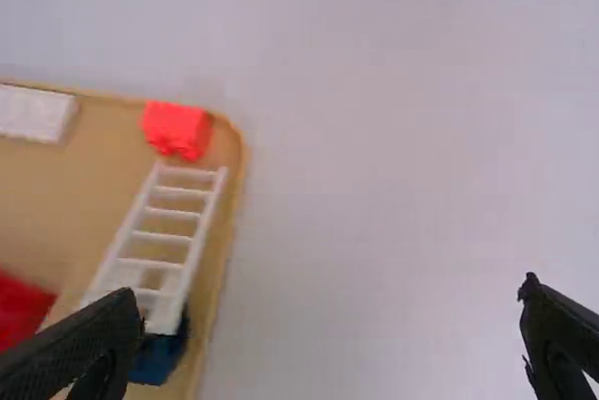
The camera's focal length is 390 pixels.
### How far ahead of the fingertips is the wooden tray at x=67, y=192, measured along the gripper's pointing direction, in centimetres? Format: JSON
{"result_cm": 13.8}

### Camera view: the wooden tray at x=67, y=192 left or right of the gripper? Format: JSON
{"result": "left"}

